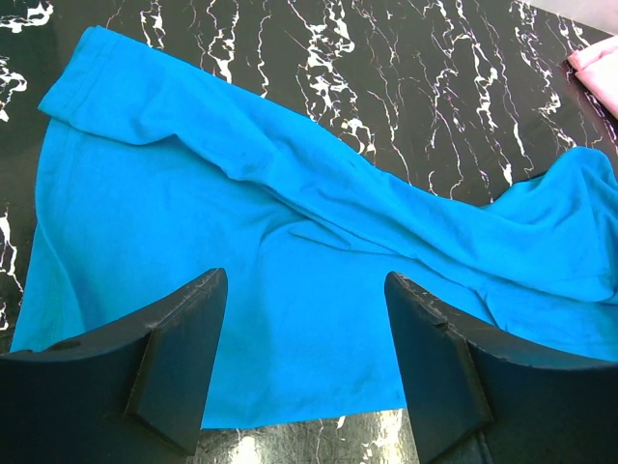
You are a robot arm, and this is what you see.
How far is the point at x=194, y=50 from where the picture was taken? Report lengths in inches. 13.5 inches
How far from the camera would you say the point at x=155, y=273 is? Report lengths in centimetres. 25.5 centimetres
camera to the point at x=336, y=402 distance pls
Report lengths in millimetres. 262 millimetres
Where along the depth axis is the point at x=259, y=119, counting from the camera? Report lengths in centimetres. 32.4 centimetres
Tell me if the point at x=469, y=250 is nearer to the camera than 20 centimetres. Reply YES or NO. NO
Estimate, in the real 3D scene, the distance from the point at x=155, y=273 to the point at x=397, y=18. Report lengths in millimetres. 426 millimetres
